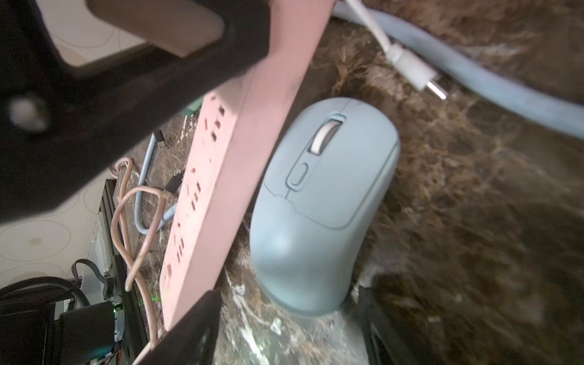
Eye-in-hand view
Prompt: What depth would a depth sensor at the camera report for the spot at (449, 16), in inches?
Response: 3.6

Prompt: Which is nearer in depth, the spot at (263, 192) or the spot at (176, 172)?
Response: spot at (263, 192)

Prompt: Is the spot at (215, 216) nearer the camera than the spot at (363, 325), or is it the reverse?
Response: spot at (363, 325)

Prompt: Tell me the distance from the viewpoint to the spot at (515, 183). Answer in inches.
Response: 2.9

